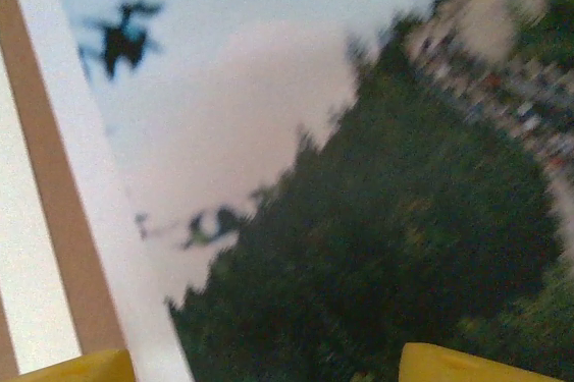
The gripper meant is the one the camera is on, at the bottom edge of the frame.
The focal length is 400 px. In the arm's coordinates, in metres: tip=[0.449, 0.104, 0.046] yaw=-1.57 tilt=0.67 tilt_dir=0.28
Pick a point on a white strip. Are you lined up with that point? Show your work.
White strip: pixel (39, 319)
Going straight down, the gripper lands at: (283, 350)
Gap right in the picture ≈ -0.085 m
Gap up in the picture ≈ 0.009 m
Picture right, in the arm's axes = (cos(yaw), sin(yaw)) = (cos(-1.57), sin(-1.57)) = (0.001, -1.000)
Picture up, in the arm's axes = (-sin(yaw), cos(yaw)) = (1.000, 0.001)
Move = gap right * picture right + gap up * picture up = -0.085 * (0.001, -1.000) + 0.009 * (1.000, 0.001) = (0.009, 0.085) m
Goal = tip + move = (0.449, 0.104) + (0.009, 0.085) = (0.458, 0.189) m
Distance to move = sqrt(0.009^2 + 0.085^2) = 0.085 m
Lined up (within 0.02 m)? 0.085 >= 0.02, so no
